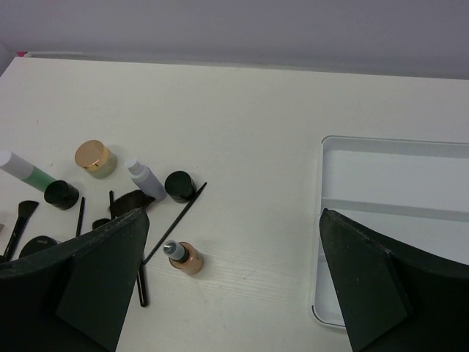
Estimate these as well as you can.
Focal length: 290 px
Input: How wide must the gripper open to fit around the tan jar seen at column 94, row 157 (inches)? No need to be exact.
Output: Roughly 3 in
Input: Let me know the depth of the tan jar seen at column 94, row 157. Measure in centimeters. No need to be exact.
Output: Roughly 49 cm
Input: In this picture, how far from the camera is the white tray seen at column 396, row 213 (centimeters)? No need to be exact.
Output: Roughly 41 cm
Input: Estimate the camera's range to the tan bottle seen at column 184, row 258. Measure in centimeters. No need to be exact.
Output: Roughly 37 cm
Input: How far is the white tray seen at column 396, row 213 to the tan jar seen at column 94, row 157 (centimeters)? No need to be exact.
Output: Roughly 49 cm
